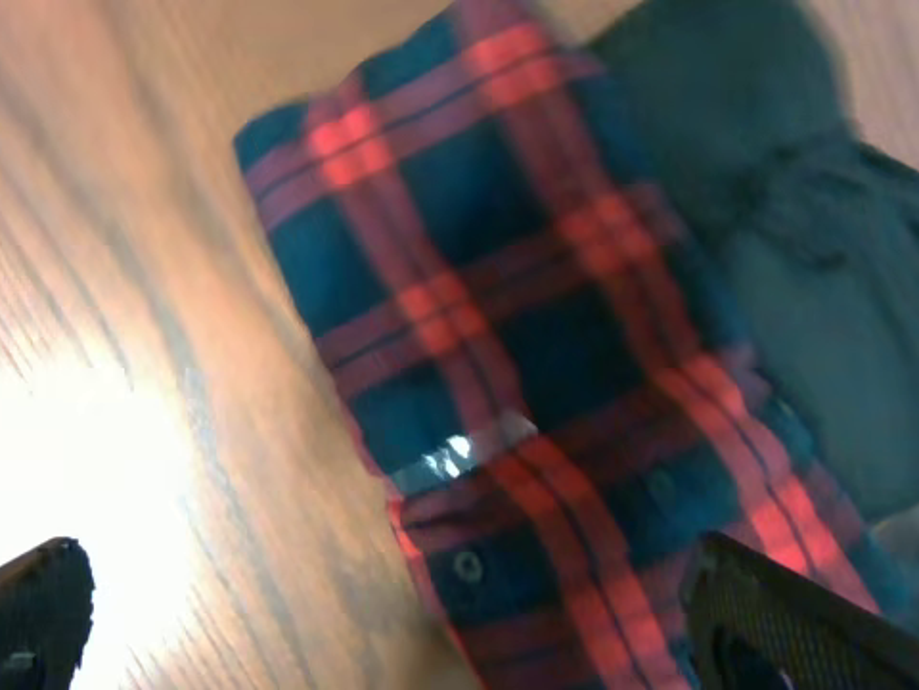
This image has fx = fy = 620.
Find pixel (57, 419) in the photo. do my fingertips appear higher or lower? lower
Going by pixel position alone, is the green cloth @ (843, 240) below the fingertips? nope
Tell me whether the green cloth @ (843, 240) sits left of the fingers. nope
